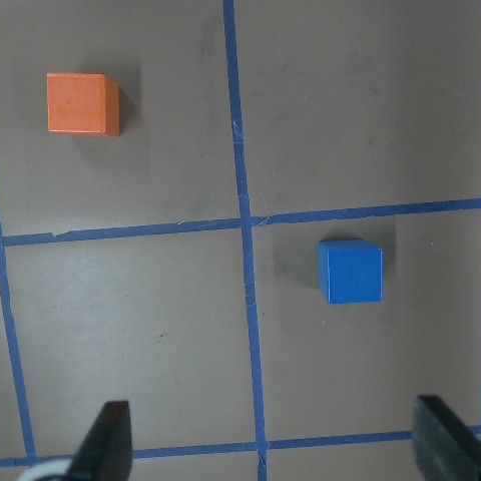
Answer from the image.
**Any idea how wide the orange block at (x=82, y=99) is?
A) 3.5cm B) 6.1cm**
B) 6.1cm

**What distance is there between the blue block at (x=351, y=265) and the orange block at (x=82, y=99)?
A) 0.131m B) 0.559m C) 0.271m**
C) 0.271m

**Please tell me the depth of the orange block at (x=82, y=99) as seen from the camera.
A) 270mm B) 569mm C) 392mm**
C) 392mm

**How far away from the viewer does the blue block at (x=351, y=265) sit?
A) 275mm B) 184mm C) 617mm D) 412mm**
D) 412mm

